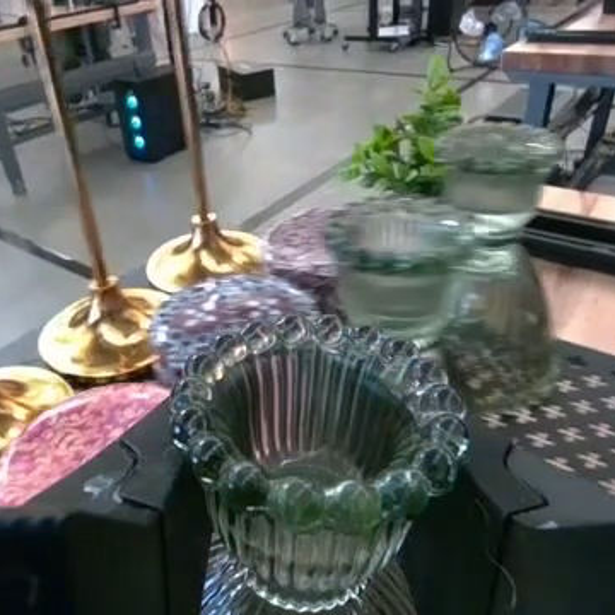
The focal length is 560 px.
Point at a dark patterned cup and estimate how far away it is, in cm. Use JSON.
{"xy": [316, 419], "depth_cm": 9.8}
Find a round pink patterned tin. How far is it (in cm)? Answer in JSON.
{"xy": [74, 433], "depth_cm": 15.5}
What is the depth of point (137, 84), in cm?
295.4
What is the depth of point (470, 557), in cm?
6.7
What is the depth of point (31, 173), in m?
3.182
